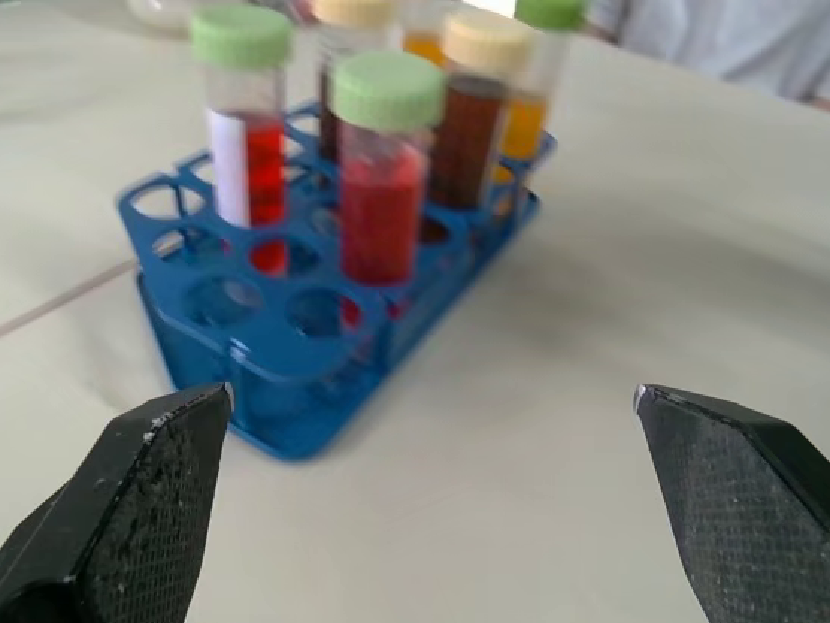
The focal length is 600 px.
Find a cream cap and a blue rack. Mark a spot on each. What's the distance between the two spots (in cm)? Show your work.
Cream cap: at (490, 44), depth ≈ 22.4 cm
Blue rack: at (305, 342), depth ≈ 20.7 cm
Offset in the image plane ≈ 13.1 cm
Depth offset = 22.4 - 20.7 = 1.7 cm
Total distance = √(offset in the image plane² + depth offset²) = √(13.1² + 1.7²) = 13.2 cm
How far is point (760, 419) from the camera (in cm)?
7.6
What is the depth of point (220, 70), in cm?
20.2
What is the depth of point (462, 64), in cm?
22.9
